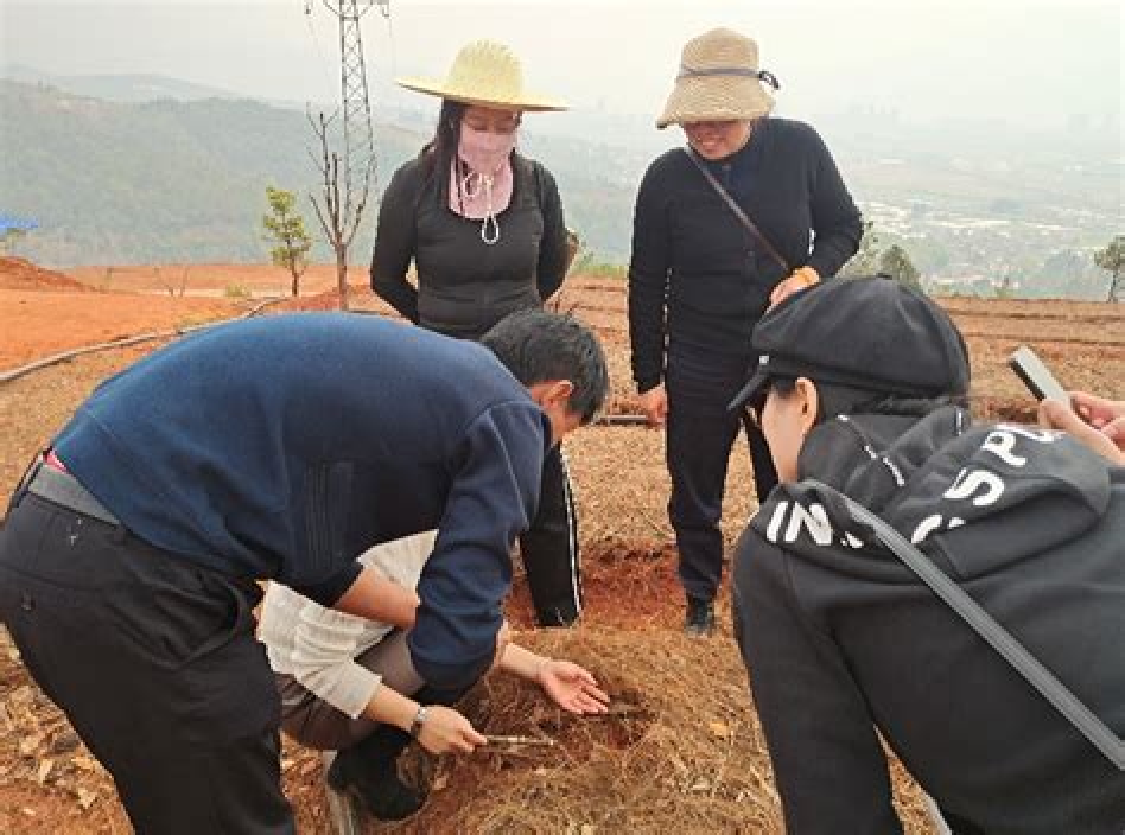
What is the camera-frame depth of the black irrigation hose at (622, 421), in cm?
696.9
